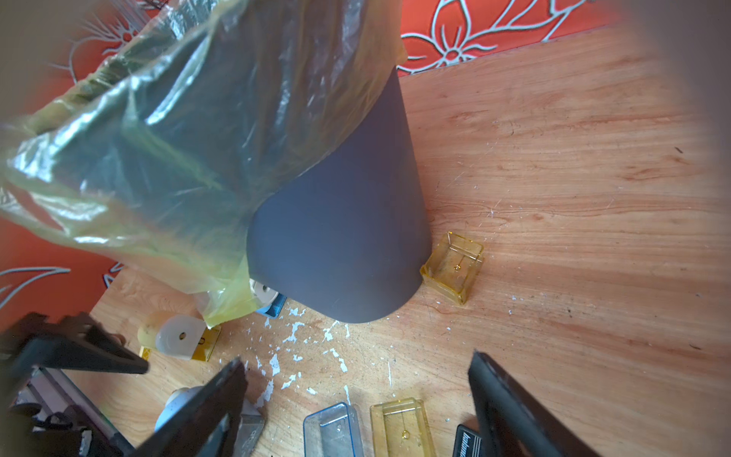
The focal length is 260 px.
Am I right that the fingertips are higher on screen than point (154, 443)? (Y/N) Y
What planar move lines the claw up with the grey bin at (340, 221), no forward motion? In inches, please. left 0.5 inches, then up 0.6 inches
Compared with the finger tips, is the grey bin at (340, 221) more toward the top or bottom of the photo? top
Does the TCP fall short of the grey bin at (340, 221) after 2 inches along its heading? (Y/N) Y
